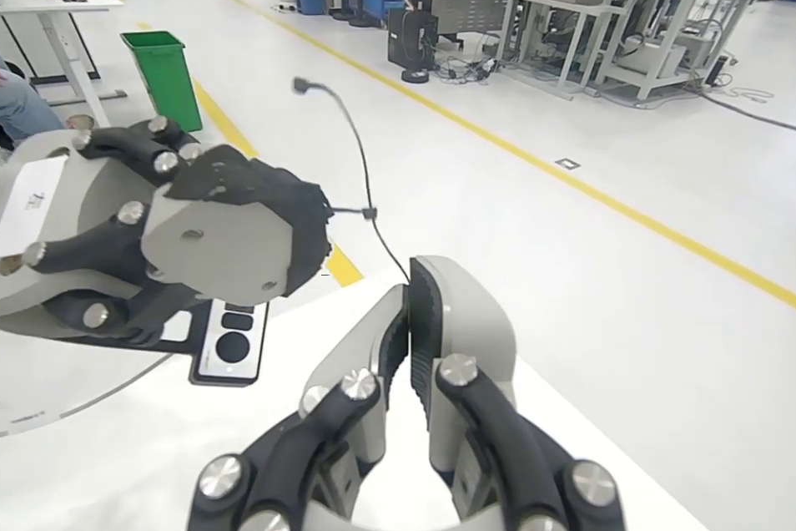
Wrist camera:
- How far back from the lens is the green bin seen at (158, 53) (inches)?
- roughly 75.2 inches
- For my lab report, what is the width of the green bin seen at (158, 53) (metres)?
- roughly 0.234 metres
